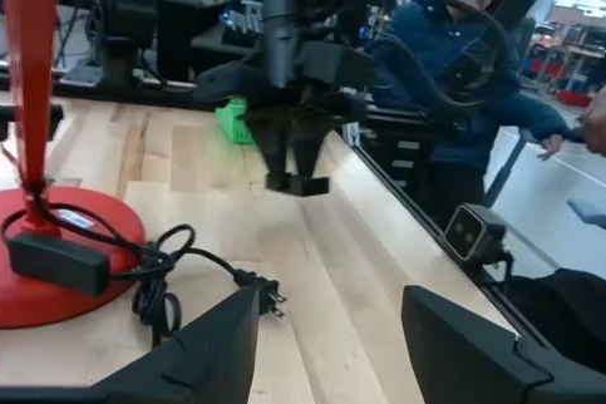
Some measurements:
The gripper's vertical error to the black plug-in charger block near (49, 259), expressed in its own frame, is 41 mm down.
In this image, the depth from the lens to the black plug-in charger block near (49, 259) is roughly 236 mm.
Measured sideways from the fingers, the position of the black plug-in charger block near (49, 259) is 156 mm to the left.
